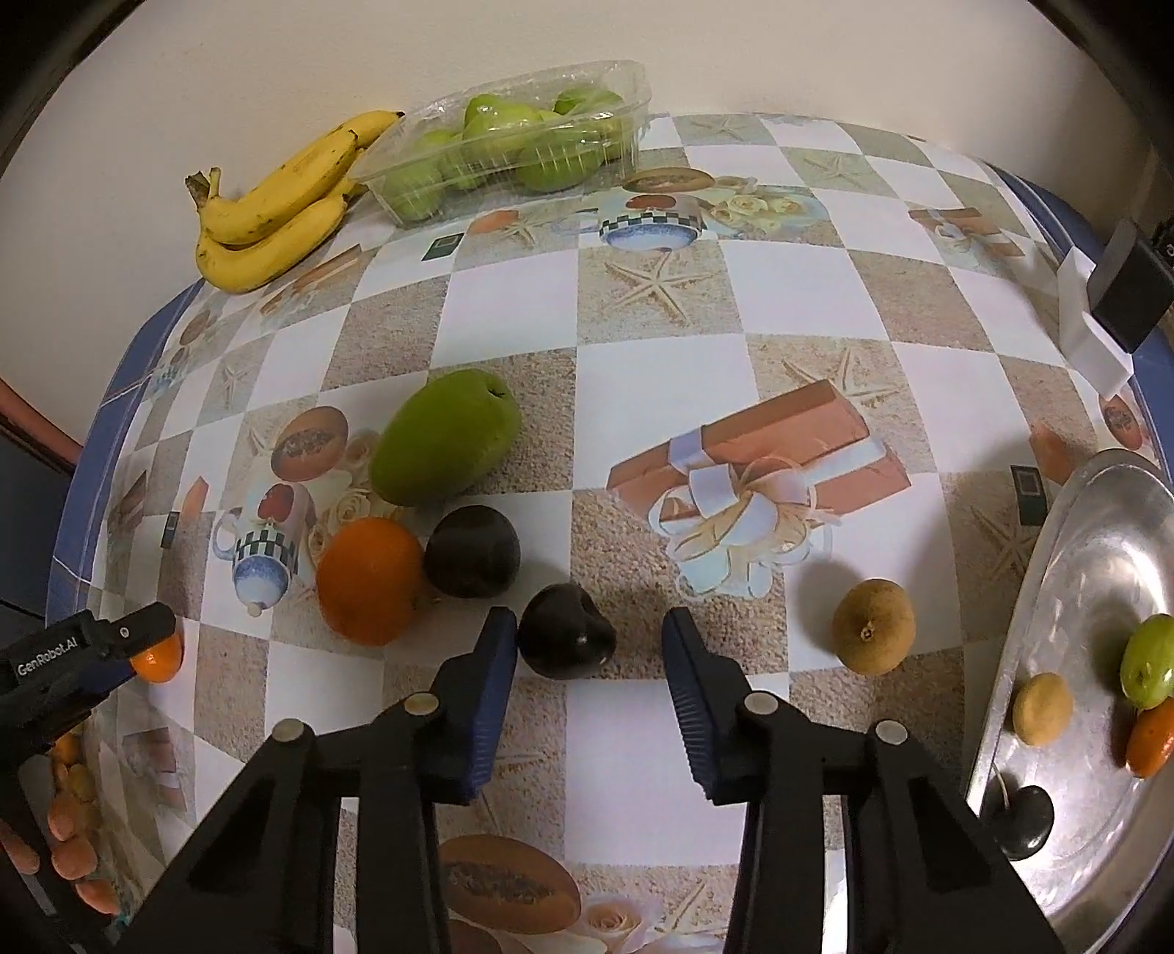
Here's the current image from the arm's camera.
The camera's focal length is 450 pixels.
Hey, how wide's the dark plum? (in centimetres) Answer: 2.5cm
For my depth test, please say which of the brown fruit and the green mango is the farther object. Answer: the green mango
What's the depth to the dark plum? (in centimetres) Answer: 11.3cm
